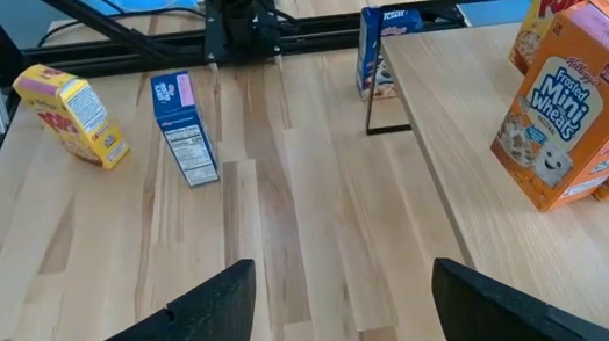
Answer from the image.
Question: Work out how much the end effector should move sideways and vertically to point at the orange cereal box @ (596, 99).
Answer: 0.150 m right, 0.040 m up.

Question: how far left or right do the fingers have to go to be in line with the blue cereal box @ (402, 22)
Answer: 0.092 m right.

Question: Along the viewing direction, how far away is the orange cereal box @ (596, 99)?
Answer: About 0.211 m.

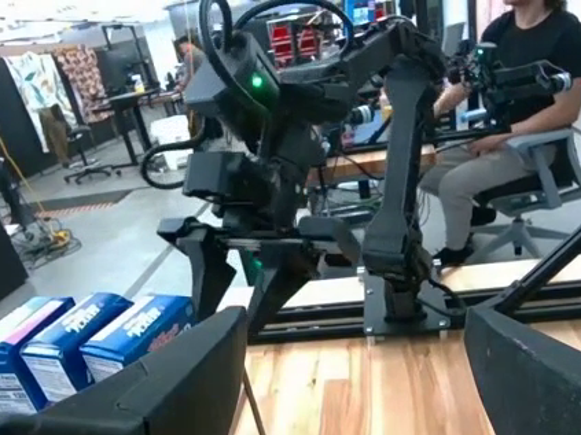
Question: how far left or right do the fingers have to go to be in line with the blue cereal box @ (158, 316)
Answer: 0.126 m left.

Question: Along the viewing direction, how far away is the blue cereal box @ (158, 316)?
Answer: About 0.313 m.

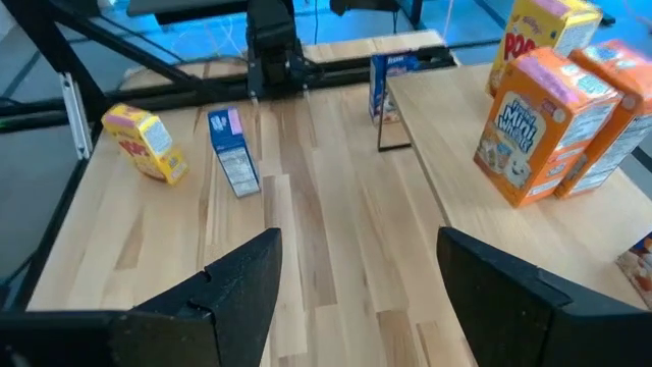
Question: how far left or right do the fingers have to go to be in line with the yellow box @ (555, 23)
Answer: 0.201 m right.

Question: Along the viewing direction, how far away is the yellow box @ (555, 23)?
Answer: About 0.310 m.

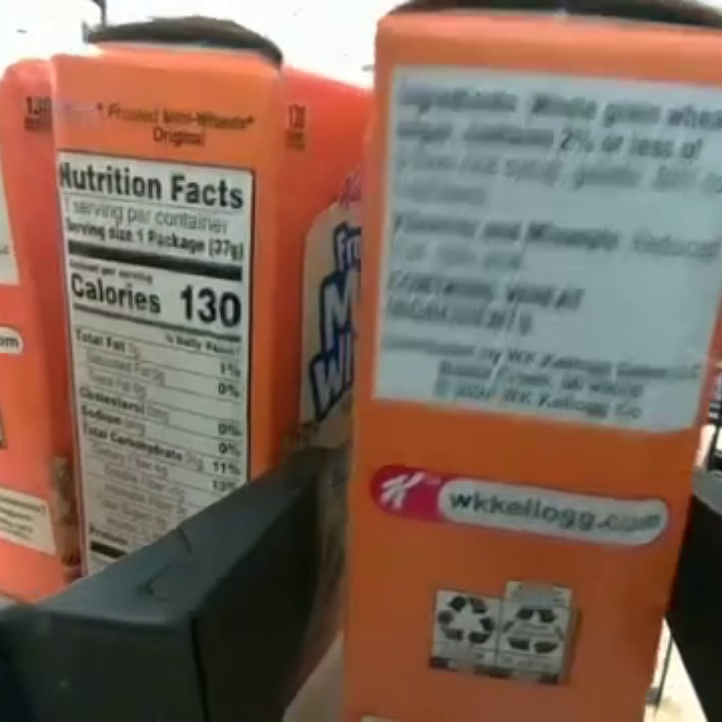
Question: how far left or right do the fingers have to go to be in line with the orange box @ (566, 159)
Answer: 0.003 m right.

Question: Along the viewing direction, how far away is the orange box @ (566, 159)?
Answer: About 0.064 m.

